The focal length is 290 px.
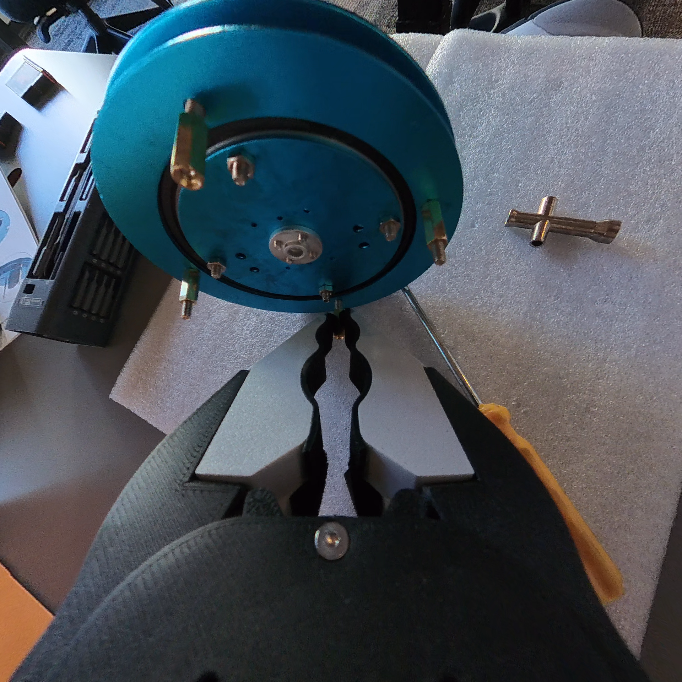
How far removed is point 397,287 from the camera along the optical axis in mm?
129

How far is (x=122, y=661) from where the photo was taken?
3.8 centimetres

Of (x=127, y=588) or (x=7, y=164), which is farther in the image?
(x=7, y=164)

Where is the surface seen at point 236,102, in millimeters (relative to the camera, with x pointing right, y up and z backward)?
(-24, 54, -65)

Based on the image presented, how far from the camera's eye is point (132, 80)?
0.060m

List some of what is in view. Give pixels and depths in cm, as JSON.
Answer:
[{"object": "blue turntable disc", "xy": [276, 166], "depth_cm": 7.7}]

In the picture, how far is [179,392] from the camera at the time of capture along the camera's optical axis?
17.6cm

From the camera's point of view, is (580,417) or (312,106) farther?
(580,417)

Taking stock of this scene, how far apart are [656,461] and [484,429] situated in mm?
99

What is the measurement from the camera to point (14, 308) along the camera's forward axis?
0.574ft

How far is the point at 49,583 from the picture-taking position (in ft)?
0.550

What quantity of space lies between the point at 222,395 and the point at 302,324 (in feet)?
0.282

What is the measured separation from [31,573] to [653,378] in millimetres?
344

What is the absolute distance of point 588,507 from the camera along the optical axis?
0.377ft

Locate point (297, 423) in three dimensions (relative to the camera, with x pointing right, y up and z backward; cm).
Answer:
(-1.2, -2.2, -7.6)

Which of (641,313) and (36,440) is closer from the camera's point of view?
(641,313)

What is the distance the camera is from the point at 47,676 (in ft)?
0.131

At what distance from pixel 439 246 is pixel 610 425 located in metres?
0.110
